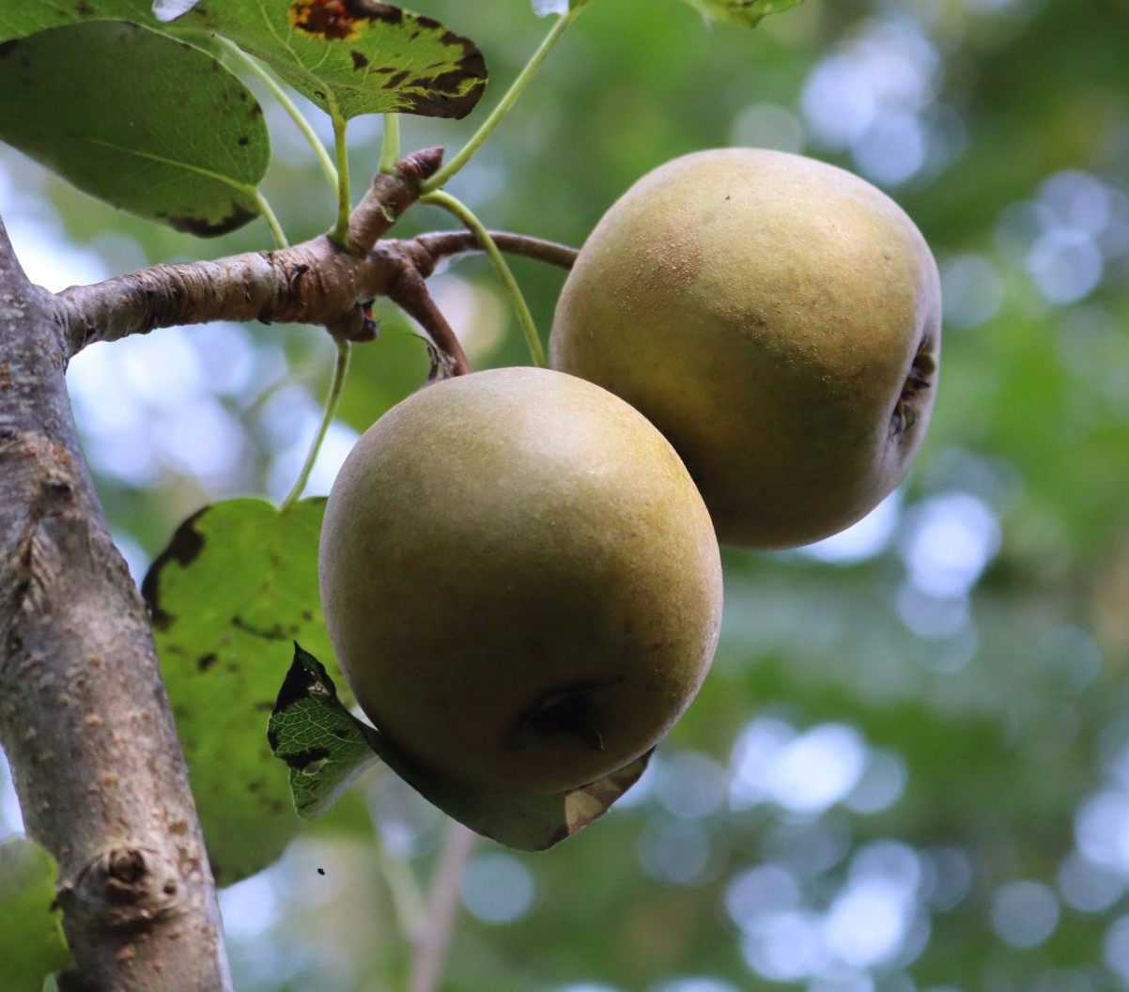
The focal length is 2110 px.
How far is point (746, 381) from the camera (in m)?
0.31
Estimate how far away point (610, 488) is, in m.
0.28
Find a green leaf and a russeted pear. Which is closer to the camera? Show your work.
Green leaf: at (238, 661), depth ≈ 36.1 cm
Russeted pear: at (519, 581), depth ≈ 27.4 cm
Comparison: 27.4 < 36.1
Answer: russeted pear
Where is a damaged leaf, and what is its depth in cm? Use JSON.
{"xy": [359, 745], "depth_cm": 28.7}
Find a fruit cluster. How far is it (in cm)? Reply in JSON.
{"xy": [631, 470], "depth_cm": 28.7}
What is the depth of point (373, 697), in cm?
28.5
